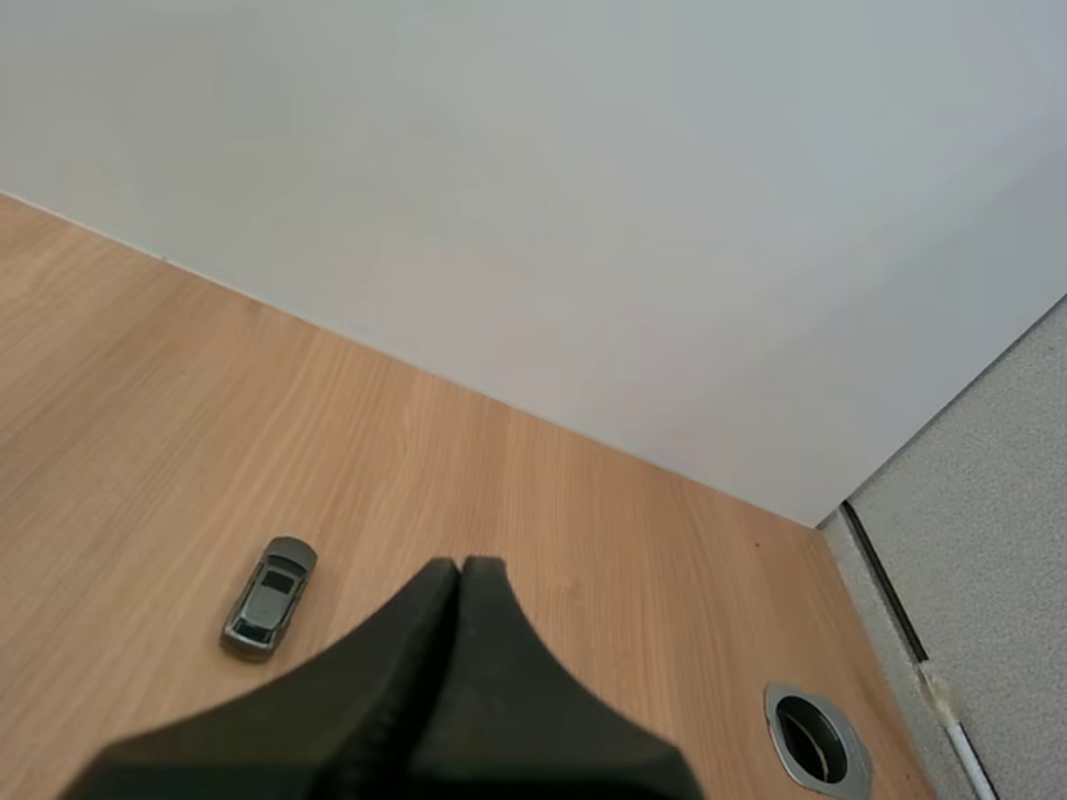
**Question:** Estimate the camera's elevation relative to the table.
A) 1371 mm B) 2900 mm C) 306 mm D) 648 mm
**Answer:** C

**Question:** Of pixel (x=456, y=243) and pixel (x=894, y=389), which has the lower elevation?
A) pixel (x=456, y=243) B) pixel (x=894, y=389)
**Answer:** A

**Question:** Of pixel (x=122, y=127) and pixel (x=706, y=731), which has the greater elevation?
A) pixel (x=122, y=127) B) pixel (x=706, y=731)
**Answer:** A

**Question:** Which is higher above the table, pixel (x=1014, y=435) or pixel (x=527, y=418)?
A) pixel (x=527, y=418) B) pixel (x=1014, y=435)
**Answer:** B

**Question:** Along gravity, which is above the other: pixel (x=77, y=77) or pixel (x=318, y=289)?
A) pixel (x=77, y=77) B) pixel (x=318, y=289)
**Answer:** A

